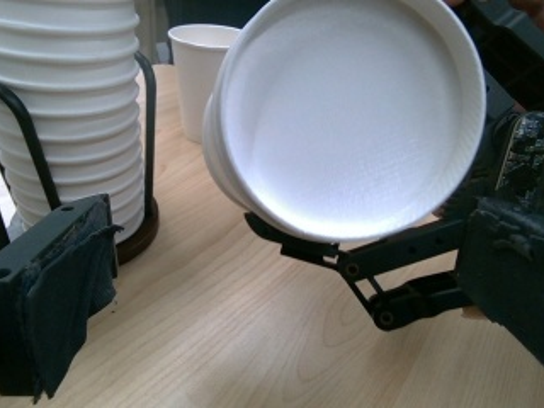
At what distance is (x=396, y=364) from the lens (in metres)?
0.226

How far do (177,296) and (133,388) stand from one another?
0.209ft

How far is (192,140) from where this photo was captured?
0.411 meters

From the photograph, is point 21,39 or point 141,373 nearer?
point 21,39

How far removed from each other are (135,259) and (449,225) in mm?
208

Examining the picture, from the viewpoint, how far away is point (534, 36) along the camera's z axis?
13.6 cm

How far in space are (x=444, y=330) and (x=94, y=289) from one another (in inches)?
9.43

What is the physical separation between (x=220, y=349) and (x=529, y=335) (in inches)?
6.78

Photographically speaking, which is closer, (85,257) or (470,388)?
(85,257)

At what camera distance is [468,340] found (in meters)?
0.248

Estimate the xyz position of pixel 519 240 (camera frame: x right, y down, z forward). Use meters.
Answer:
(0.050, 0.007, 0.078)

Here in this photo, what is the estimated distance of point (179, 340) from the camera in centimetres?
21.7

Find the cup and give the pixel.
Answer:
(351,119)

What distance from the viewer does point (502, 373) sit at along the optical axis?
0.762ft

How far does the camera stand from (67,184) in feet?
0.685

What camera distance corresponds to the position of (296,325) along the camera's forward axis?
9.38 inches

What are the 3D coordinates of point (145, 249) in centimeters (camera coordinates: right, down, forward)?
(-9.5, 3.4, 26.9)

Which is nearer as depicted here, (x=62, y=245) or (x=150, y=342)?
(x=62, y=245)
